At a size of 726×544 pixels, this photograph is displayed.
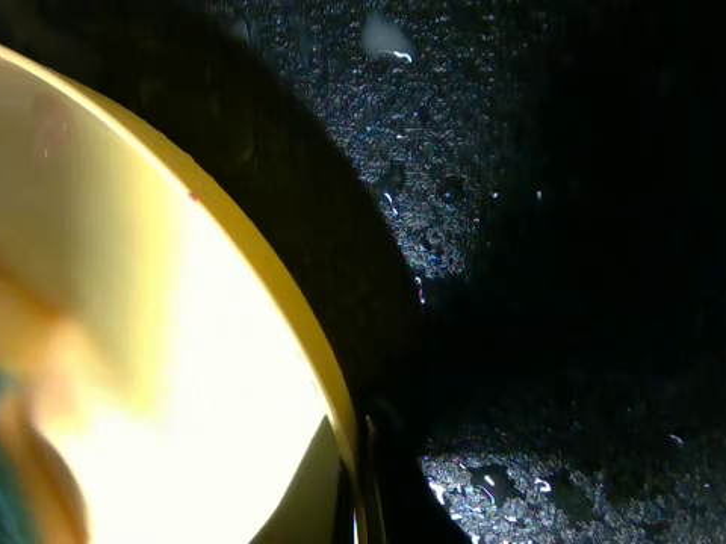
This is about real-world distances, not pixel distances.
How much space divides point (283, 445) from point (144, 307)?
43 millimetres

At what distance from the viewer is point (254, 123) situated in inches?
3.36

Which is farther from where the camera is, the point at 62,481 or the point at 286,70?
the point at 62,481

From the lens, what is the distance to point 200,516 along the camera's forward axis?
124 millimetres

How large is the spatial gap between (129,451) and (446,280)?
0.319 feet

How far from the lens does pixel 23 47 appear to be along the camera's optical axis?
9.8cm

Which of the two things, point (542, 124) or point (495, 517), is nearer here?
point (542, 124)

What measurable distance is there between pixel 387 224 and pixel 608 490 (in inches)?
2.32

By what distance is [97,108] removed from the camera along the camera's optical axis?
0.310ft

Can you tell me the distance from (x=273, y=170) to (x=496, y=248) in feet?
0.134

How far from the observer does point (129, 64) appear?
90mm

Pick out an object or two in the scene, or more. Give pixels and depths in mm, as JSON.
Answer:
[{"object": "tray", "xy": [592, 227], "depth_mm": 72}]

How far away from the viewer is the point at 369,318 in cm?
9.0

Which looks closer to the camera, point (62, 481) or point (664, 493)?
point (664, 493)

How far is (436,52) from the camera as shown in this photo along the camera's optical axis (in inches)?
2.82

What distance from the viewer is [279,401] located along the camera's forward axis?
0.101m

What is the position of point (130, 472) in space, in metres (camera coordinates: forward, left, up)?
(0.128, 0.062, -0.053)

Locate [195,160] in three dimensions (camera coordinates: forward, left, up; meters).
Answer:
(0.093, 0.032, 0.021)
